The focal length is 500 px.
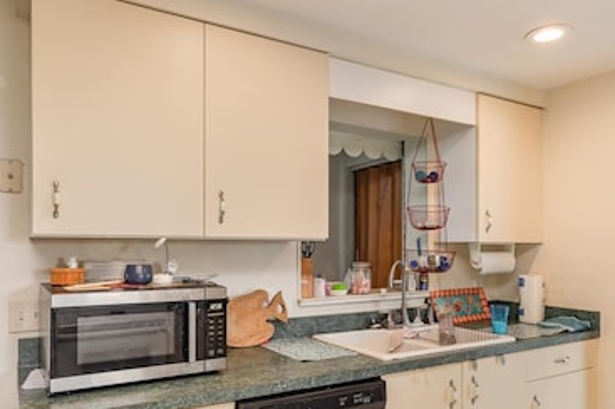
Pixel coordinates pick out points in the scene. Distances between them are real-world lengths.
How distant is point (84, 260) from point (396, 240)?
1687mm

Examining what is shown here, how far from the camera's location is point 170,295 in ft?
5.45

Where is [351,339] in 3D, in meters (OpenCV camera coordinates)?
(0.22, 0.68, 2.47)

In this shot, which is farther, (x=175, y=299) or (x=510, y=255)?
(x=510, y=255)

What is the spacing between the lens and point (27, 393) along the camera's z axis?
1535 millimetres

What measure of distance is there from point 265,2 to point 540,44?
4.32 feet

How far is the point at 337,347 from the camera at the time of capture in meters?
2.14

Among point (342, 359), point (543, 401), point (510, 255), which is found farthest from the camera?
point (510, 255)

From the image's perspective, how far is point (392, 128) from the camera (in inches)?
113

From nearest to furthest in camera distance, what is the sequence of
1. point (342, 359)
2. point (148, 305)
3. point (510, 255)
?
1. point (148, 305)
2. point (342, 359)
3. point (510, 255)

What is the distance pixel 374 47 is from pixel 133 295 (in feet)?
5.14

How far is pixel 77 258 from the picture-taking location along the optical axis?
1.90m

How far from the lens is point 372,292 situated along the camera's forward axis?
8.95 ft

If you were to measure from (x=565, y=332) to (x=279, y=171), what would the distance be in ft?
5.79

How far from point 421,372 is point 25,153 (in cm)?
177

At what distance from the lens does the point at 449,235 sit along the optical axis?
2.92 meters

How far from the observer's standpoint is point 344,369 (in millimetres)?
1785

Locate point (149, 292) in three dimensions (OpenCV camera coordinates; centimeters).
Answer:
(-52, 29, 163)

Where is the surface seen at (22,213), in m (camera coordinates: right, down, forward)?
(-1.07, 0.04, 1.86)

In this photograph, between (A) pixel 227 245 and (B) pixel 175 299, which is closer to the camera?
(B) pixel 175 299

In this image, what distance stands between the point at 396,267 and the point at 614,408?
4.49 ft

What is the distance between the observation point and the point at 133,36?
70.0 inches

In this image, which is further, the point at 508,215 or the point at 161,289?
the point at 508,215
